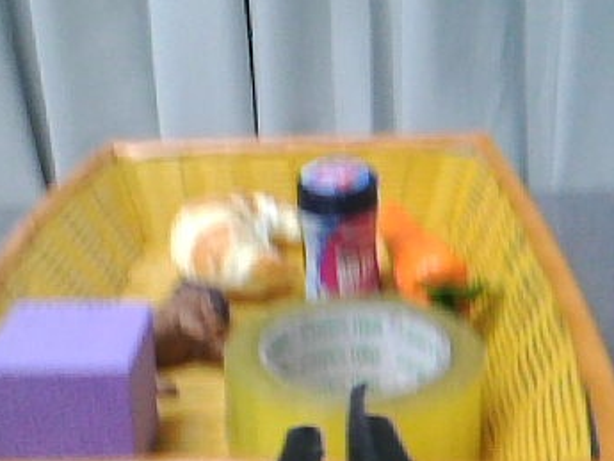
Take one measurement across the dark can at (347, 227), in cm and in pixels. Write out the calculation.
True size ≈ 4.2 cm
Edge pixels: (304, 229), (375, 226)
Apparent size = √((375 - 304)² + (229 - 226)²) = 71 px
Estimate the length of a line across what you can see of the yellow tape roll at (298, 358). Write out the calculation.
True size ≈ 10.1 cm
Edge pixels: (226, 373), (478, 382)
Apparent size = √((478 - 226)² + (382 - 373)²) = 252 px
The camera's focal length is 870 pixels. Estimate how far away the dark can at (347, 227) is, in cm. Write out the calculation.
Distance = focal length × true size / apparent size = 870 × 4.2 / 71 = 51.5 cm
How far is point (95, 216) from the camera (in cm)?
58.2
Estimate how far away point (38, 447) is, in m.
0.353
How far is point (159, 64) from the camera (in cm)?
76.5
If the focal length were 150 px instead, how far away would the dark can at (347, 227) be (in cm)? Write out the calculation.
Distance = focal length × true size / apparent size = 150 × 4.2 / 71 = 8.9 cm
